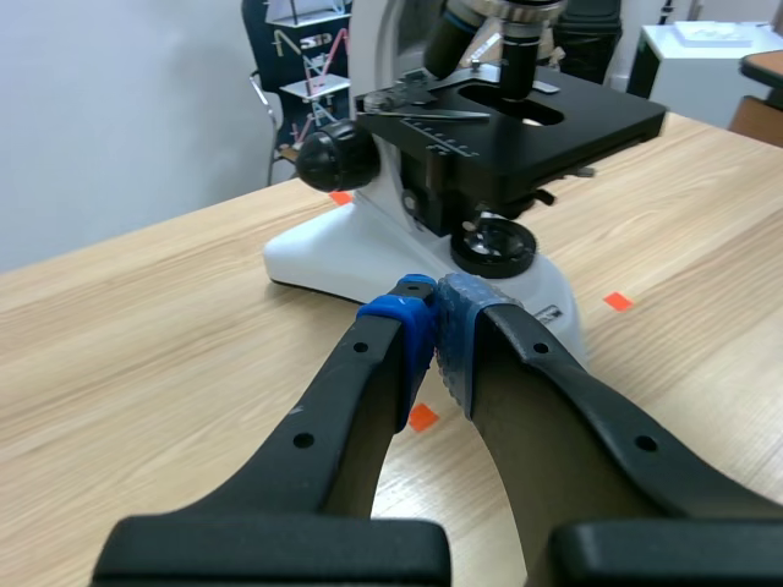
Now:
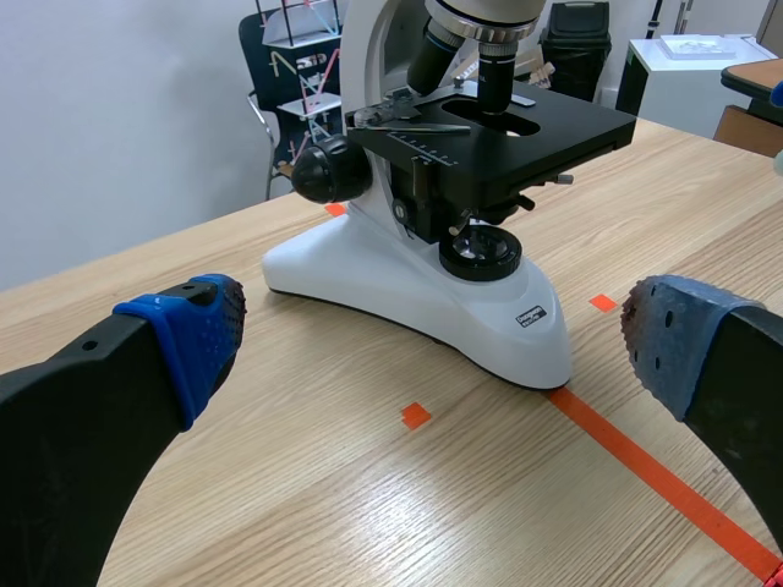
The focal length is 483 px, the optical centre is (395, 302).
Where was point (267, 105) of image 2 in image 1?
[269, 86]
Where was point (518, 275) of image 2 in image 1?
[532, 272]
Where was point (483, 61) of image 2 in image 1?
[507, 43]
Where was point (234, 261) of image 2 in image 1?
[233, 249]
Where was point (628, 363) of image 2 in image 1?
[644, 366]
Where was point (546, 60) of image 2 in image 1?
[556, 45]
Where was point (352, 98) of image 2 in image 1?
[362, 80]
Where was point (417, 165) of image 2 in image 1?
[433, 155]
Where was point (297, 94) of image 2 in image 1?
[301, 75]
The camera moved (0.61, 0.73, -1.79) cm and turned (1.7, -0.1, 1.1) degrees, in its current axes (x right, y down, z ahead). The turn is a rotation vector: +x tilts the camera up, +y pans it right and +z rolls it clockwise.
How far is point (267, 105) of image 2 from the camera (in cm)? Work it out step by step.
Match in image 1: (269, 86)
Lens distortion: small
With the camera's turn undone = (269, 86) rotated by (-1.7, 0.1, -1.1) degrees = (268, 105)
Shift in x = 268 - 267 = 1 px, too small to triangulate
Depth ≈ 140.3 cm
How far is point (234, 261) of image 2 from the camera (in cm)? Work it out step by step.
Match in image 1: (233, 249)
Lens distortion: small
With the camera's turn undone = (233, 249) rotated by (-1.7, 0.1, -1.1) degrees = (234, 267)
Shift in y = 267 - 261 = 6 px, too small to triangulate
Depth ≈ 53.4 cm
